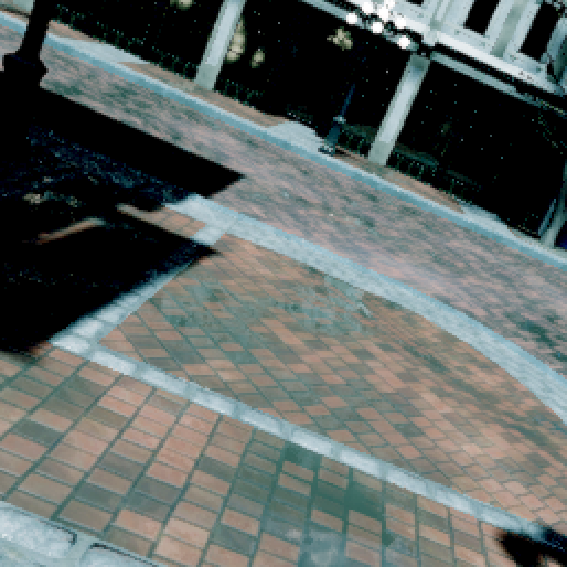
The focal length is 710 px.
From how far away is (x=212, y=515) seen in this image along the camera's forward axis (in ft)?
10.1

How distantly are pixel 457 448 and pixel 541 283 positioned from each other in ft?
28.3

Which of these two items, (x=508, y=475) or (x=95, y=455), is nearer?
(x=95, y=455)

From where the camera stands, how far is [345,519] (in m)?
3.37

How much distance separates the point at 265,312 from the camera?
5.41 m

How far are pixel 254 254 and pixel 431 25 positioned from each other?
518 inches

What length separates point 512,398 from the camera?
6.07 meters

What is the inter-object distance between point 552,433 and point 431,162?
45.4 feet

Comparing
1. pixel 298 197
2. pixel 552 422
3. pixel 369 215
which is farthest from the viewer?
pixel 369 215

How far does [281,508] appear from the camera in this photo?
3.27 m

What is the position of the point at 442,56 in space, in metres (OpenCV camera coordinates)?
(4.15, -5.88, 17.58)

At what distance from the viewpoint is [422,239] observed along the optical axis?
38.2 feet

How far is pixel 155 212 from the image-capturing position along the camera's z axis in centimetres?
674

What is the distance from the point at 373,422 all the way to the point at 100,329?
1.70 metres

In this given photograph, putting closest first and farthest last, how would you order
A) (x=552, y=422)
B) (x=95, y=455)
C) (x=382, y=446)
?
(x=95, y=455) < (x=382, y=446) < (x=552, y=422)

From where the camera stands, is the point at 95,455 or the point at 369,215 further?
the point at 369,215

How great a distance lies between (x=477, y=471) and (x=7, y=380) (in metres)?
2.67

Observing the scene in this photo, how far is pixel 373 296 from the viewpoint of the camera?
730 cm

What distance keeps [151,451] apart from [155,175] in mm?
5703

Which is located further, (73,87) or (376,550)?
(73,87)

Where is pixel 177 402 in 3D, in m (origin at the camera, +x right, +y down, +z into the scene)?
(-0.52, 0.61, 3.80)

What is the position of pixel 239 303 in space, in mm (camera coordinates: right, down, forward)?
(-297, 140, 5382)

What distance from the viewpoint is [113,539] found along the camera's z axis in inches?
109
